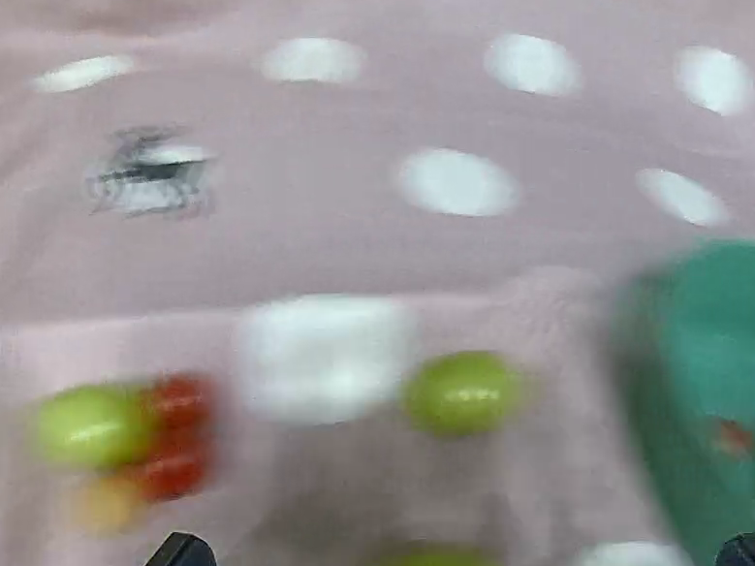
the green fruit at x=470, y=391 width, estimated (millimetres) ... 35
3D distance between the green fruit at x=470, y=391 and the pink spotted cloth at x=158, y=98 (millimetres) ... 336
real length of the green fruit at x=470, y=391 (millimetres) ... 52
proximity winner the green fruit at x=470, y=391 vs the pink spotted cloth at x=158, y=98 ... green fruit
